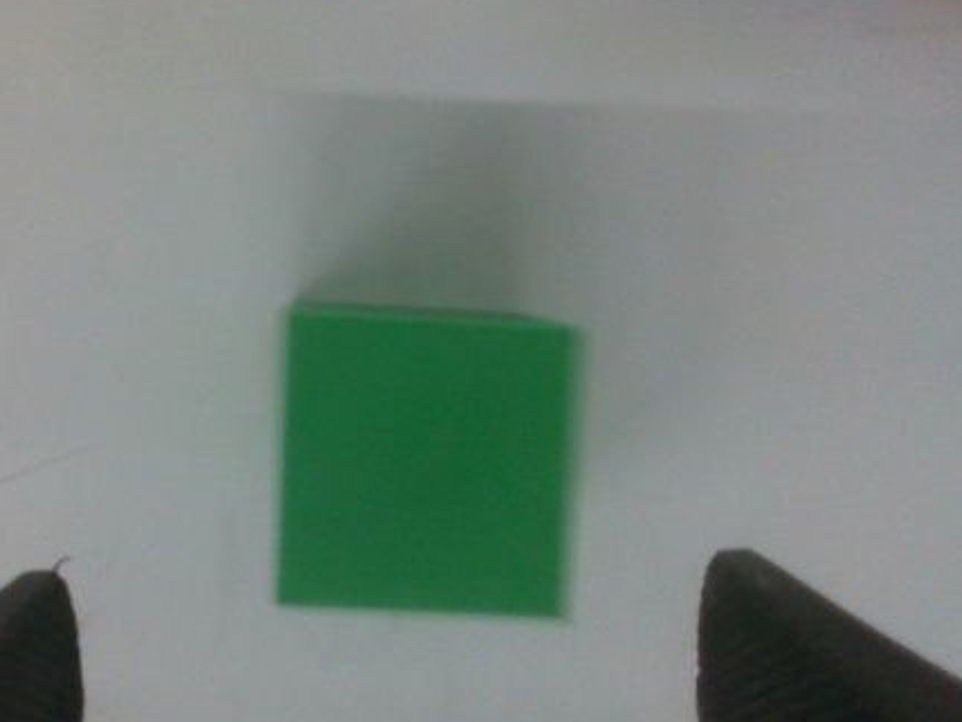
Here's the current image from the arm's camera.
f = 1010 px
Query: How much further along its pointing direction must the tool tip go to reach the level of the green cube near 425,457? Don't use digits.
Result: five centimetres
